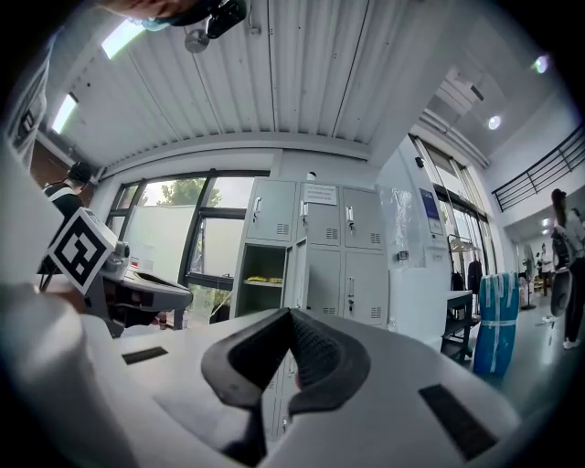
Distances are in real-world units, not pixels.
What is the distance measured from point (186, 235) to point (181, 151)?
1224mm

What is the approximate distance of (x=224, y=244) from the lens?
1.591 metres

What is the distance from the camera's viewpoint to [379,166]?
155.6 cm

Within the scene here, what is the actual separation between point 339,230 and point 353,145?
1422 millimetres

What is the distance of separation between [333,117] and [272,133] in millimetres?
750

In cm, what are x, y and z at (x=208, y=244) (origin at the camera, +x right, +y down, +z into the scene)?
(-104.8, 8.0, 159.0)

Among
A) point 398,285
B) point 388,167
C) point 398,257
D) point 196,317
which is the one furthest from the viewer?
point 388,167

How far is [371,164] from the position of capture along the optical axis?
1.547 meters

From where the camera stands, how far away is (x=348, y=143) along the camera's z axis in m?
1.489

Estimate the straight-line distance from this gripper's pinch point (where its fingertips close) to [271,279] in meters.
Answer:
0.695

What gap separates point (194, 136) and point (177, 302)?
2321mm

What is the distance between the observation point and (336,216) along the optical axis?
0.819 metres

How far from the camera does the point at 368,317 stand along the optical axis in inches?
25.55

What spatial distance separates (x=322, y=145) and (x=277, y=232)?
4.427 feet

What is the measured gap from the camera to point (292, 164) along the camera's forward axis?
150.5 cm

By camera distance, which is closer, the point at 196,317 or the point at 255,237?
the point at 255,237

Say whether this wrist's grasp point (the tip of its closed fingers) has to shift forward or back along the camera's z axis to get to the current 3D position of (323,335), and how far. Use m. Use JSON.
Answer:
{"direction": "back", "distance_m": 0.040}

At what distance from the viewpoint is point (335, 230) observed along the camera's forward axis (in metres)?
0.792

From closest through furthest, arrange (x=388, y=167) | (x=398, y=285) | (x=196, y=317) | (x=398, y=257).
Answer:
1. (x=398, y=285)
2. (x=398, y=257)
3. (x=196, y=317)
4. (x=388, y=167)

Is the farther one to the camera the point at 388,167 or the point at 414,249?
the point at 388,167

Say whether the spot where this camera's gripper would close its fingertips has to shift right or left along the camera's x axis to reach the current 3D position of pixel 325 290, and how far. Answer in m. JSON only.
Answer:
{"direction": "right", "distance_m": 0.186}

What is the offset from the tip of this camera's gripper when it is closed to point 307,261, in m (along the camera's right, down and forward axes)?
(0.065, 0.036, 0.402)

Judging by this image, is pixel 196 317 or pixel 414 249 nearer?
pixel 414 249

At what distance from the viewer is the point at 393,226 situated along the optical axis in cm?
82.9

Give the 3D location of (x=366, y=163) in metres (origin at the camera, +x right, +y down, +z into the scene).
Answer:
(0.977, -0.991, 1.566)

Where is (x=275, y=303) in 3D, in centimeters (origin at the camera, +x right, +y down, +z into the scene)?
(-13.0, 51.6, 103.6)

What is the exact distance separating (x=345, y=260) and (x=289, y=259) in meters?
0.312
